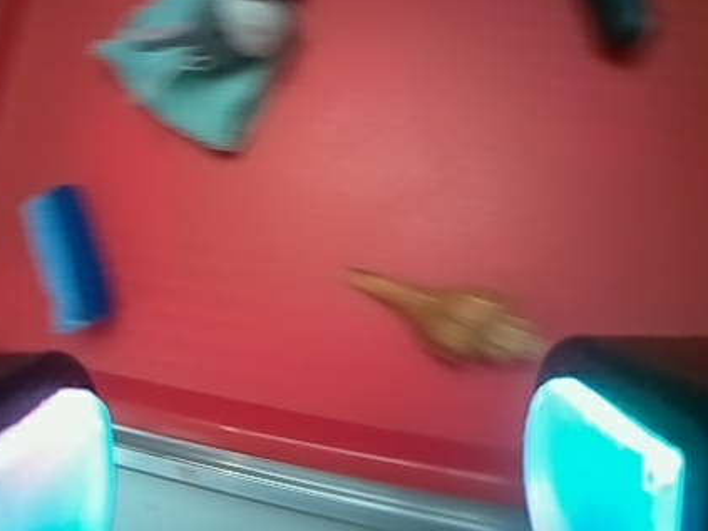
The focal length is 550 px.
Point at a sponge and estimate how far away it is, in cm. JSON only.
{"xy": [67, 258], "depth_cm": 30.2}
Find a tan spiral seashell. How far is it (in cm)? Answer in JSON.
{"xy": [449, 317], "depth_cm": 28.1}
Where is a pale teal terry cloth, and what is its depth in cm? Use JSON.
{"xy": [186, 67], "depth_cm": 33.0}
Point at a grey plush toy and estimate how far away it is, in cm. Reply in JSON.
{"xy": [253, 7], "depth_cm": 31.3}
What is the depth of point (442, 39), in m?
0.320
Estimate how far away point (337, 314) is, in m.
0.298
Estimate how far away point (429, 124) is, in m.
0.311
